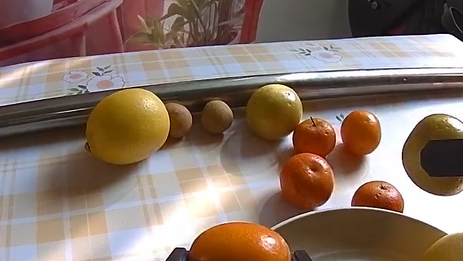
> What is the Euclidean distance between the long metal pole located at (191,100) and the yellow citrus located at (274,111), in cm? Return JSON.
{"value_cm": 7.2}
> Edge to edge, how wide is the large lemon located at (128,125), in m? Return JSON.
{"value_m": 0.061}
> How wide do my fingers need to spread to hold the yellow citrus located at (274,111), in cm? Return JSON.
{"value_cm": 4.8}
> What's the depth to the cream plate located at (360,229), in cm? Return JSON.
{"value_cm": 25.2}
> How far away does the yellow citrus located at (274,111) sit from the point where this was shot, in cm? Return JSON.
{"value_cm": 32.5}
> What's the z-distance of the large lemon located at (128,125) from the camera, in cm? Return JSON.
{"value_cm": 27.5}
